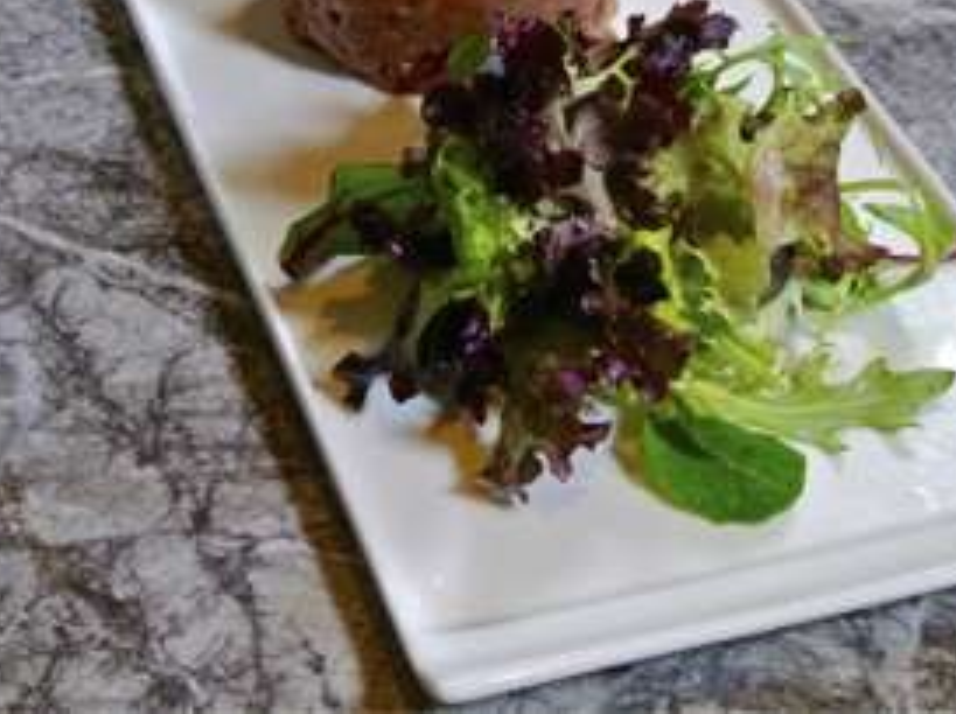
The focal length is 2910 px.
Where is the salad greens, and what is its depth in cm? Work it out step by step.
Location: (639, 260)
Opposite edges: (330, 197), (947, 372)
Apparent size = √((947 - 330)² + (372 - 197)²) = 641 px
Real size ≈ 14.7 cm
Depth = focal length × real size / apparent size = 2910 × 14.7 / 641 = 66.7 cm
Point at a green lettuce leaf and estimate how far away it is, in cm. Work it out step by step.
Location: (824, 400)
Opposite edges: (691, 407), (947, 390)
Apparent size = √((947 - 691)² + (407 - 390)²) = 257 px
Real size ≈ 5.8 cm
Depth = focal length × real size / apparent size = 2910 × 5.8 / 257 = 65.7 cm
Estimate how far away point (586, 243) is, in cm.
65.3
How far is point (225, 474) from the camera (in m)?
0.673
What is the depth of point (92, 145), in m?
0.766
